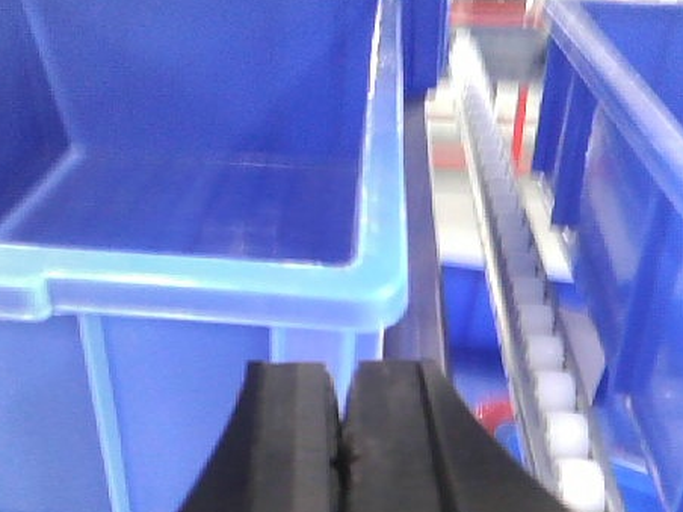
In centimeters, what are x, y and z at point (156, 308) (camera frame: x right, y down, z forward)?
(-6.3, 1.8, 25.6)

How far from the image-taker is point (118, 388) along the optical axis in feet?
0.95

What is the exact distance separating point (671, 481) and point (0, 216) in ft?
1.68

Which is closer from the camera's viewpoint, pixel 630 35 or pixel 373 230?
pixel 373 230

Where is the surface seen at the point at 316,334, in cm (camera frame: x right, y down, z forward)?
(-0.9, 2.8, 26.5)

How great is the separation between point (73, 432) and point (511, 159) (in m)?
0.58

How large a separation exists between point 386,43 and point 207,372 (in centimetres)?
29.5

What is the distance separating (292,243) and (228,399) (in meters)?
0.30

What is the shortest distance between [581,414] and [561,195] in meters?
0.20

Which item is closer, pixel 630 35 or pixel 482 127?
pixel 630 35

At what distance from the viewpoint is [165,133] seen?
2.337 feet

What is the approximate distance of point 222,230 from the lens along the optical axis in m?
0.60

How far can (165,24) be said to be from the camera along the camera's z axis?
0.66 m

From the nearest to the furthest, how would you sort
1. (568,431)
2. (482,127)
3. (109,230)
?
(568,431)
(109,230)
(482,127)

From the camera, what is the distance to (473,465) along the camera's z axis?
0.09 m

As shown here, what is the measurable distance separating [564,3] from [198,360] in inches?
18.46

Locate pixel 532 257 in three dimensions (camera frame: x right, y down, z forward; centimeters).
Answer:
(15.6, 0.1, 61.4)

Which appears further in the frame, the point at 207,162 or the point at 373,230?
the point at 207,162

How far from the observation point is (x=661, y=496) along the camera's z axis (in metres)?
0.40

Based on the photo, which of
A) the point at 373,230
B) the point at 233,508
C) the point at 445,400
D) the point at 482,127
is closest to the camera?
the point at 233,508

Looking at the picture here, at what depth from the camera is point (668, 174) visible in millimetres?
351

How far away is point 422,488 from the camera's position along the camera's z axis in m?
0.09

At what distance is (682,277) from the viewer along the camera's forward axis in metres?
0.37
